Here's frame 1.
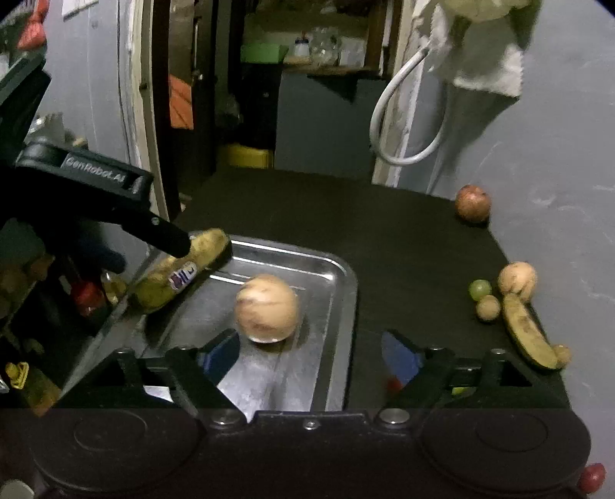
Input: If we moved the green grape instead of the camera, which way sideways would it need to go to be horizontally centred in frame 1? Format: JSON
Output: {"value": "left"}
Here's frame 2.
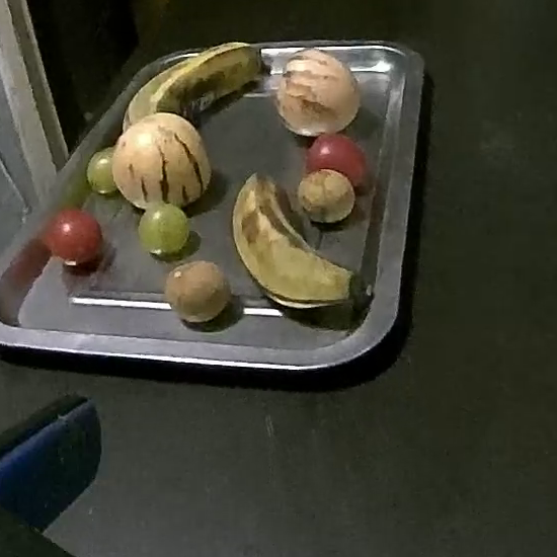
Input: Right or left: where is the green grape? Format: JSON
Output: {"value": "left"}
